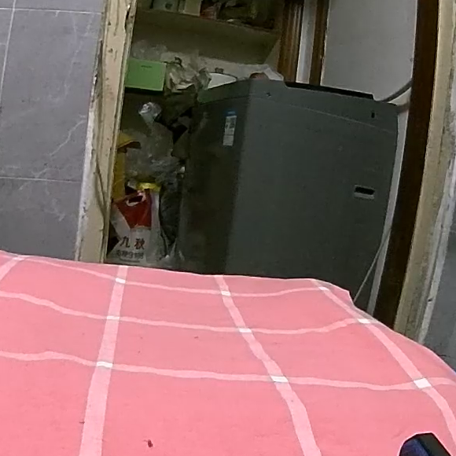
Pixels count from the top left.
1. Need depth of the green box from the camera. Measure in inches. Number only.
70
